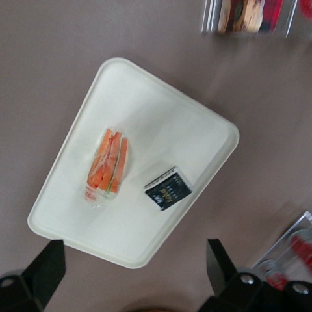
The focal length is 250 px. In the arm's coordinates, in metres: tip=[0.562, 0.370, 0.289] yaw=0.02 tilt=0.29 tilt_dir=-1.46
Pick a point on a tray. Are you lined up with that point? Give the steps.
Tray: pixel (157, 117)
Going straight down, the gripper lands at: (142, 117)
Gap right in the image: about 0.025 m
Gap up in the image: about -0.001 m
Image right, in the arm's axes = (cos(yaw), sin(yaw)) = (cos(0.02), sin(0.02)) = (1.000, 0.020)
Image up, in the arm's axes = (-sin(yaw), cos(yaw)) = (-0.020, 1.000)
Move = gap right * image right + gap up * image up = 0.025 * (1.000, 0.020) + (-0.001) * (-0.020, 1.000) = (0.025, -0.001) m
New position = tip + move = (0.562, 0.370) + (0.025, -0.001) = (0.587, 0.369) m
Distance to move = sqrt(0.025^2 + (-0.001)^2) = 0.025 m
Lined up (within 0.02 m)? 0.025 >= 0.02, so no
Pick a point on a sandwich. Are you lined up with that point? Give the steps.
Sandwich: pixel (108, 165)
Going straight down, the gripper lands at: (142, 117)
Gap right in the image: about -0.053 m
Gap up in the image: about -0.053 m
Image right, in the arm's axes = (cos(yaw), sin(yaw)) = (cos(0.02), sin(0.02)) = (1.000, 0.020)
Image up, in the arm's axes = (-sin(yaw), cos(yaw)) = (-0.020, 1.000)
Move = gap right * image right + gap up * image up = -0.053 * (1.000, 0.020) + (-0.053) * (-0.020, 1.000) = (-0.052, -0.054) m
New position = tip + move = (0.562, 0.370) + (-0.052, -0.054) = (0.510, 0.316) m
Distance to move = sqrt((-0.052)^2 + (-0.054)^2) = 0.075 m
Lined up (within 0.02 m)? 0.075 >= 0.02, so no
